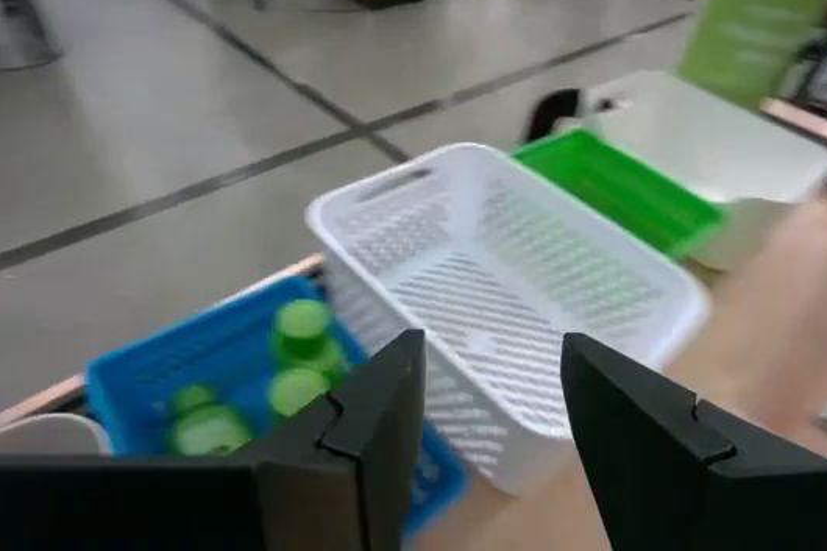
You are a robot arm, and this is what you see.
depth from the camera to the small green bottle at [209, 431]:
24.7 cm
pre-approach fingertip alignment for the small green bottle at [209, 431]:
Left: 12.9 cm, down: 10.2 cm
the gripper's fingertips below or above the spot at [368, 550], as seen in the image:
Above
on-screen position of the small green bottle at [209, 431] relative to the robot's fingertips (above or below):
Below
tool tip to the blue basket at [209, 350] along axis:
14.2 cm
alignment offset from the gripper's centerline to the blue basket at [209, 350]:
Left: 14.0 cm, down: 7.5 cm
